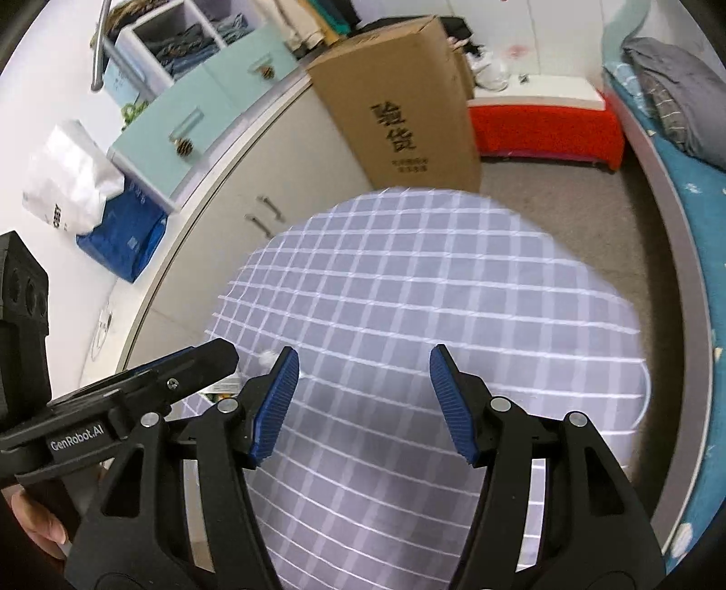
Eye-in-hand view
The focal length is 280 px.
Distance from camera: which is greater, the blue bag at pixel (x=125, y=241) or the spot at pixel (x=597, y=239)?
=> the spot at pixel (x=597, y=239)
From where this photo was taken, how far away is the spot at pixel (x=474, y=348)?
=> 242 mm
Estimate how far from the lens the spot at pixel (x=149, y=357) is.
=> 501 mm
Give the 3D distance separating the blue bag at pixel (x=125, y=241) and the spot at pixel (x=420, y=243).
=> 738 mm
